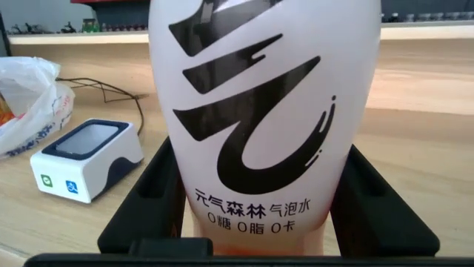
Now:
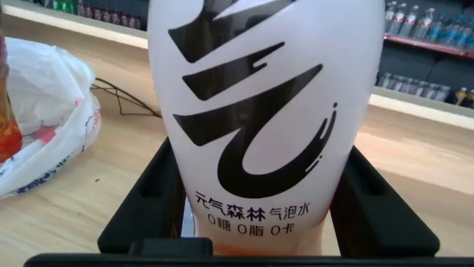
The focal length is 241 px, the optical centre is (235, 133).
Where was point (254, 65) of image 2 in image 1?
moved
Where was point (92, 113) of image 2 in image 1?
[57, 96]
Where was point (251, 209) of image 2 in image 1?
moved
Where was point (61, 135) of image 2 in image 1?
[32, 113]
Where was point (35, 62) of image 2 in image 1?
[22, 71]
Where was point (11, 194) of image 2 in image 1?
[6, 156]
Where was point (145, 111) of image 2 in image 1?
[125, 97]
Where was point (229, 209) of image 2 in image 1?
moved
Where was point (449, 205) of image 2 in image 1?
[388, 122]
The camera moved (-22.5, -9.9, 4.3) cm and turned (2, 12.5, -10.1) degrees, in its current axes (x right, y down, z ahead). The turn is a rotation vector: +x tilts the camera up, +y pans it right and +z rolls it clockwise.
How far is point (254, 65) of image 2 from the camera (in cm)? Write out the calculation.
Match in image 1: it moved, so can't triangulate
Depth ≈ 5.5 cm
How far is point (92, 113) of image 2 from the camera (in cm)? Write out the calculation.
Match in image 1: (57, 96)
Lens distortion: small
Without the rotation = (57, 96) rotated by (-2, -12.5, 10.1) degrees = (-28, 55)
Disparity in x = -28 − 92 = -120 px
Pixels from centre = -28 − 235 = -263 px
Depth = (focal length × move right − pixels from centre × move ahead) ÷ disparity = (241 × (-22.5) − (-263) × 4.3) ÷ (-120) = (-5422.5 − (-1130.9)) ÷ (-120) = -4291.6 ÷ (-120) = 35.8 cm
